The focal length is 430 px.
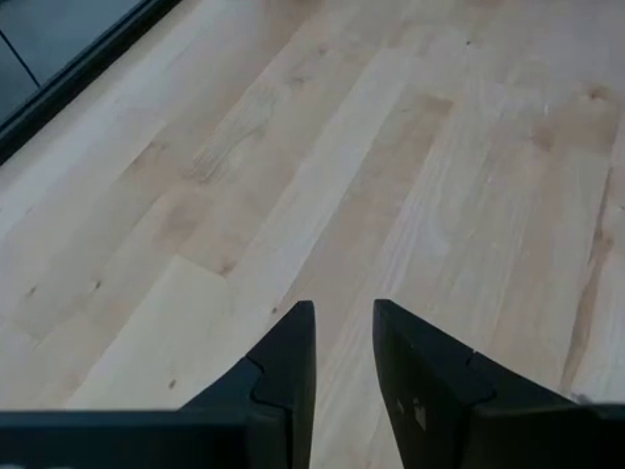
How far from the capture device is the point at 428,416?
2.82 inches

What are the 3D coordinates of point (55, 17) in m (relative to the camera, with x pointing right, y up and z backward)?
(-1.259, 1.062, -2.045)

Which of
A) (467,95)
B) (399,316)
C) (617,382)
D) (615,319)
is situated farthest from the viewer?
(467,95)

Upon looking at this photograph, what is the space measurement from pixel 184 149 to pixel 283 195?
107 mm

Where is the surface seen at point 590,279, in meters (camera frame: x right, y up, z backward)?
(0.199, -0.033, -0.308)

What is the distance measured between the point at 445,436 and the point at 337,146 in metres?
0.335

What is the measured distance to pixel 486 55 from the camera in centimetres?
44.3

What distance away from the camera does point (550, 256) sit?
0.319 metres

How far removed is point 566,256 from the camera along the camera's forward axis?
1.044 feet

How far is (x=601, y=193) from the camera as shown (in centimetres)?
34.8

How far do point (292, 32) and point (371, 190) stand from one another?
0.766 feet

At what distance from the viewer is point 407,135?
0.387 m

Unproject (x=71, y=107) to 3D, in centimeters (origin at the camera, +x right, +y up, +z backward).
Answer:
(-24.2, 12.7, -41.9)

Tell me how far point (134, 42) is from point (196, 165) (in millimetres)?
205

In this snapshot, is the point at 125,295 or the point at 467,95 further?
the point at 467,95

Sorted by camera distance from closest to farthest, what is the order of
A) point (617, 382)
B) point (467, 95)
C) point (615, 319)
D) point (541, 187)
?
point (617, 382), point (615, 319), point (541, 187), point (467, 95)

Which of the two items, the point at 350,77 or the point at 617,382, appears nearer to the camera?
the point at 617,382

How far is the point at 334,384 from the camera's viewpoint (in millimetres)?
274

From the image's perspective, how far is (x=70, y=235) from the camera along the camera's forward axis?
34.0 centimetres

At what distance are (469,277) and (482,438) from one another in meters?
0.273

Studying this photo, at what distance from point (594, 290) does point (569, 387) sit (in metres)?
0.076

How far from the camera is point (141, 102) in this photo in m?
0.420

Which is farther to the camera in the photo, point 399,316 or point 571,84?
point 571,84
